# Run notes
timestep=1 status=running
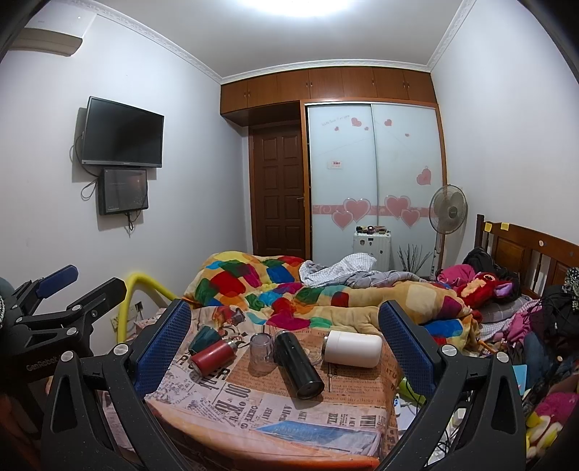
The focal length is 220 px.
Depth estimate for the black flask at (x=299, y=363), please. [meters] 0.44
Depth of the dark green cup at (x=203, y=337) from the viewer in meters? 0.54
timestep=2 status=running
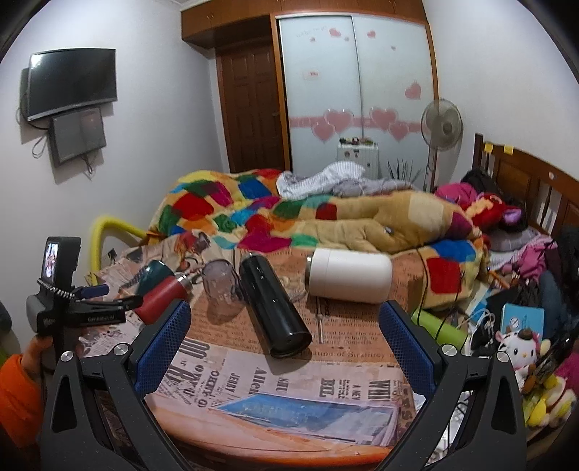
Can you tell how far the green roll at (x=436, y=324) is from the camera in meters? 0.41
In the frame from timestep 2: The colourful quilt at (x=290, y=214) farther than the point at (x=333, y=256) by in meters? 0.51
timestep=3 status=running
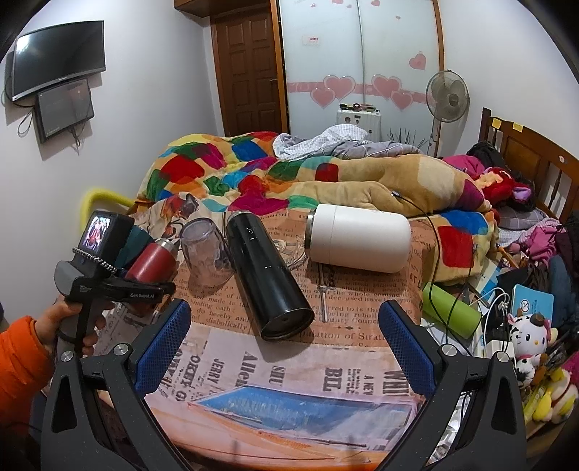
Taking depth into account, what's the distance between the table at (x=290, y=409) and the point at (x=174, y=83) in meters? 2.47
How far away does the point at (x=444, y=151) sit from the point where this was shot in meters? 1.58
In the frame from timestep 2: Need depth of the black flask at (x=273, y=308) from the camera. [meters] 0.31
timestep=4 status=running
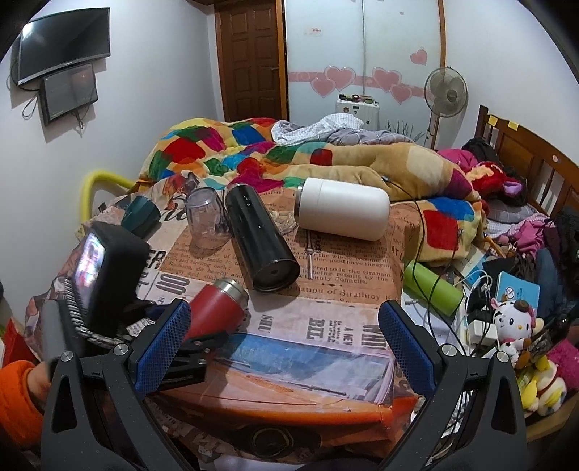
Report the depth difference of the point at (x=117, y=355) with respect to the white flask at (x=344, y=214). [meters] -0.25
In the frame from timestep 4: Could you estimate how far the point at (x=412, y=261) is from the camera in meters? 0.46
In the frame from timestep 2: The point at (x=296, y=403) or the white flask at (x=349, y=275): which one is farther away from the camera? white flask at (x=349, y=275)
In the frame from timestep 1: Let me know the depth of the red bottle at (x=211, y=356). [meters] 0.48
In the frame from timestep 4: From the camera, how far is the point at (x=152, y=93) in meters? 1.36
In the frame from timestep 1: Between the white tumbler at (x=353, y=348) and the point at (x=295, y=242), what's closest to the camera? white tumbler at (x=353, y=348)
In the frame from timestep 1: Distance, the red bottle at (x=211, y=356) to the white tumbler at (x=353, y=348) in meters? 0.34
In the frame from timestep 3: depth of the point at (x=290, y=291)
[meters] 0.23
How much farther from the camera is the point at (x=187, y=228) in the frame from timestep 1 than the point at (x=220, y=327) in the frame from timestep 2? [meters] 1.64
